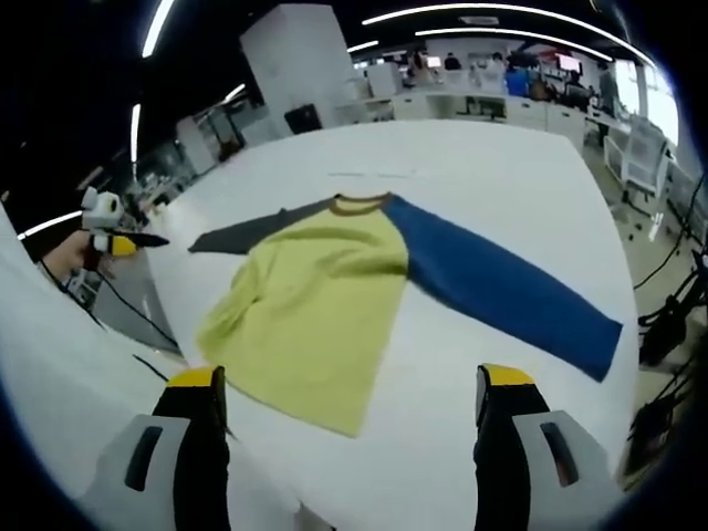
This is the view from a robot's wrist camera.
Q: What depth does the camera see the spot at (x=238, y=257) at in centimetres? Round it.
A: ~46 centimeters
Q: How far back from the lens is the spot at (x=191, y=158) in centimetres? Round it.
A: ~417 centimeters
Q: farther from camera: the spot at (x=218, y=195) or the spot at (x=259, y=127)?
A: the spot at (x=259, y=127)
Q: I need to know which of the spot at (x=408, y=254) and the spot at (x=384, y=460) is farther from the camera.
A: the spot at (x=408, y=254)
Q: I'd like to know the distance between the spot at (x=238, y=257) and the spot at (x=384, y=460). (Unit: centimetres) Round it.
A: ~45 centimeters
